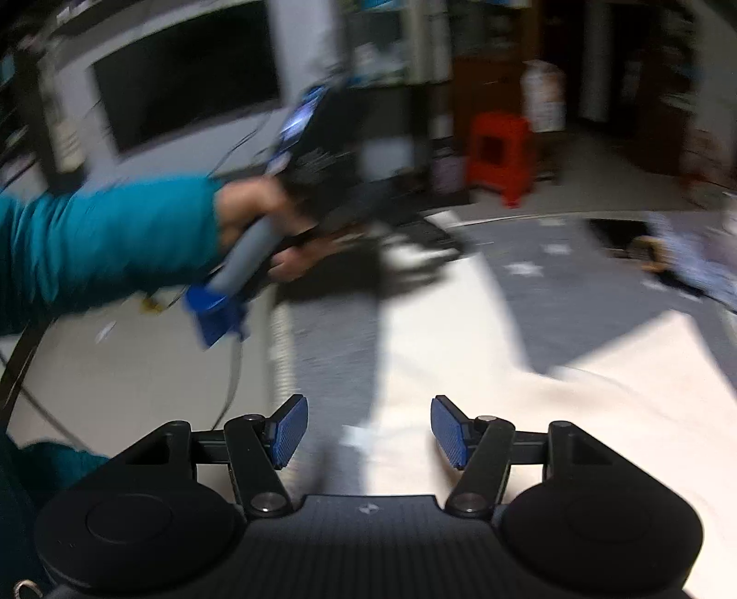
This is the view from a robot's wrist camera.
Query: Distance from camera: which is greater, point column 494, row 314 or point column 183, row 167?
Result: point column 183, row 167
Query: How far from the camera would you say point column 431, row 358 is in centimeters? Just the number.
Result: 25.1
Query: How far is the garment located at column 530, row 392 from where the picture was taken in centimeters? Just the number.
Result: 20.5
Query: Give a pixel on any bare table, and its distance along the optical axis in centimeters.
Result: Bare table not found
